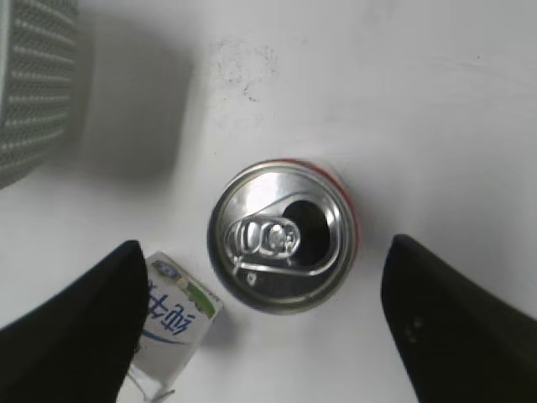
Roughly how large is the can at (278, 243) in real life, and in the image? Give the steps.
Actual size ≈ 5.5 cm
Endpoints: (244, 302), (322, 169)
Size in the image = √((322 - 244)² + (302 - 169)²) = 154 px
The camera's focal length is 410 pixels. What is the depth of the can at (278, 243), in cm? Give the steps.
Depth = focal length · actual size / size in the image = 410 · 5.5 / 154 = 14.6 cm
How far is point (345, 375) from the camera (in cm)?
28.2
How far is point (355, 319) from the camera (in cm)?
27.9
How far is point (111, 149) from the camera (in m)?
0.302
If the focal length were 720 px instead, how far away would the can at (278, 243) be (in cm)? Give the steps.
Depth = focal length · actual size / size in the image = 720 · 5.5 / 154 = 25.7 cm
